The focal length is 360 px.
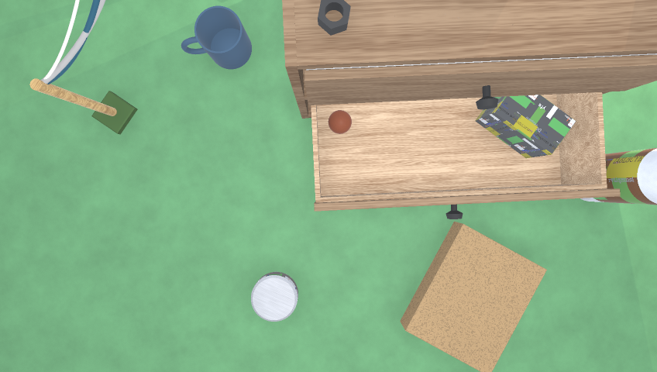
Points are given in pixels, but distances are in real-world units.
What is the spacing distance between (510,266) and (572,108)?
30.2cm

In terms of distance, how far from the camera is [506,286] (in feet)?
2.142

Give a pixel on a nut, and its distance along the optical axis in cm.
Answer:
[331,25], 38.3 cm

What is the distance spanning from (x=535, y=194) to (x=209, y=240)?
1.870 feet

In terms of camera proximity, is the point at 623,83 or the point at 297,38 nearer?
the point at 297,38

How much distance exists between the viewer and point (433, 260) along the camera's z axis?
27.38 inches

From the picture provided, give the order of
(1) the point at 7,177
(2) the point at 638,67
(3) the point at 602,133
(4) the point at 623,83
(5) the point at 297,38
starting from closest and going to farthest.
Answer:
1. (5) the point at 297,38
2. (2) the point at 638,67
3. (4) the point at 623,83
4. (3) the point at 602,133
5. (1) the point at 7,177

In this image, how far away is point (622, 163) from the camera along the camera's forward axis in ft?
1.910

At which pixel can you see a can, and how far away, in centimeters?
(274,297), 66.1 centimeters

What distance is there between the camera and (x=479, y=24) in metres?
0.402

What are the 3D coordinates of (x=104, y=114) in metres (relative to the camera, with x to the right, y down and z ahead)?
(-0.419, -0.134, 0.680)

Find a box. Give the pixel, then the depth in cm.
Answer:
[527, 124], 60.7 cm

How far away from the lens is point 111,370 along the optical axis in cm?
69.2

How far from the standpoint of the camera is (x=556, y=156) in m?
0.688

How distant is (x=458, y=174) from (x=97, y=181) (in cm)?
68.5

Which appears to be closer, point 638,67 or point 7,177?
point 638,67

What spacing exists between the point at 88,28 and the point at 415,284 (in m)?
0.680

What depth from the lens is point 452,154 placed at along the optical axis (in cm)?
68.6

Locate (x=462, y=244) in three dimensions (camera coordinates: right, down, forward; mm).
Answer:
(239, 105, 652)

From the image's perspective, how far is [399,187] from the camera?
684 mm

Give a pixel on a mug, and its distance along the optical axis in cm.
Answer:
(221, 37), 69.4 cm
